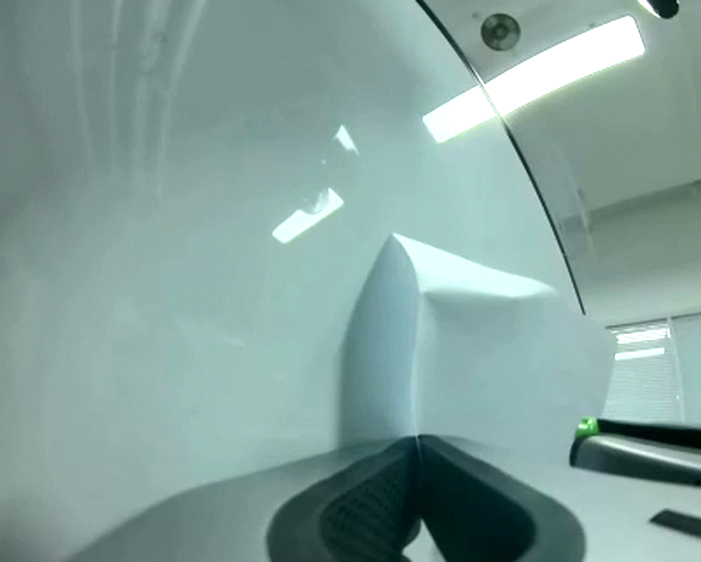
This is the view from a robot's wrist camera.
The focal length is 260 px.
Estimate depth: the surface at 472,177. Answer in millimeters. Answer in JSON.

{"result_mm": 194}

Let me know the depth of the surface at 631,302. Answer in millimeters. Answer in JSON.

{"result_mm": 1166}

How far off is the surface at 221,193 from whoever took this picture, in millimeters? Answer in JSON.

{"result_mm": 79}

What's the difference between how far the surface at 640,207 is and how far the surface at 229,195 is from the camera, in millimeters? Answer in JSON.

{"result_mm": 1206}

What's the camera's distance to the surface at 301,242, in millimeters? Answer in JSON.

{"result_mm": 92}

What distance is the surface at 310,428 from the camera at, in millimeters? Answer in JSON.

{"result_mm": 77}

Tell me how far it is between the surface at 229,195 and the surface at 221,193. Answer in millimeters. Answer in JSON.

{"result_mm": 3}

